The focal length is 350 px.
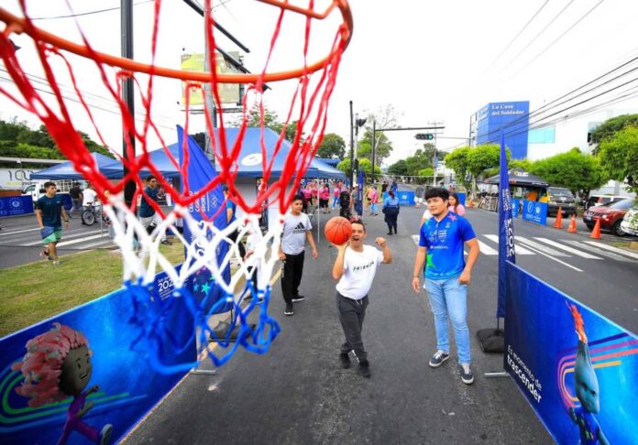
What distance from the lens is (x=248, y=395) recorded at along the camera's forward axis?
331 cm

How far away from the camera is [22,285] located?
6.44 m

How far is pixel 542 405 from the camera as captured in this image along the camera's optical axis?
2766mm

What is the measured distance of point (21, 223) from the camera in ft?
54.3

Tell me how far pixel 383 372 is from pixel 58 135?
3.41 m

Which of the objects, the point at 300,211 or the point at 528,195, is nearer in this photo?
the point at 300,211

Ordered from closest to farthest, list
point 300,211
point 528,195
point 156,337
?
1. point 156,337
2. point 300,211
3. point 528,195

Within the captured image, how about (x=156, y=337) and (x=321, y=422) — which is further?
(x=321, y=422)

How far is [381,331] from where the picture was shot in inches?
184

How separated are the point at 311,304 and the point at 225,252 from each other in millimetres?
1994

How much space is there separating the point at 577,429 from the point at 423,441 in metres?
1.02

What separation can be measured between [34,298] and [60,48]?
18.0 ft

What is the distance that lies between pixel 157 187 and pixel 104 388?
28.9 feet

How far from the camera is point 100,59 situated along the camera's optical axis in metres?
1.82

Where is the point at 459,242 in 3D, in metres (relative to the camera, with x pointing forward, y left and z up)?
(3.62, -1.44, -0.20)

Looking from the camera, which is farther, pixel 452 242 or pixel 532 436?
pixel 452 242

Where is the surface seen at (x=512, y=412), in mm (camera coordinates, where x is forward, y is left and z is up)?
(3027, -1663, -1632)

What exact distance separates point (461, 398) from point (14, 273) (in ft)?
28.3

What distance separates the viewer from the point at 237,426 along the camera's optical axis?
2879 mm

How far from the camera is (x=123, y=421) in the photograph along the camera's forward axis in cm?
266

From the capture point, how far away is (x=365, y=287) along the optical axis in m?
3.58

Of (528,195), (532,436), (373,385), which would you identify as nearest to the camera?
(532,436)

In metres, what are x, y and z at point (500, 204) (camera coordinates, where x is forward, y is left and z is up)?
(4.25, -2.19, 0.22)
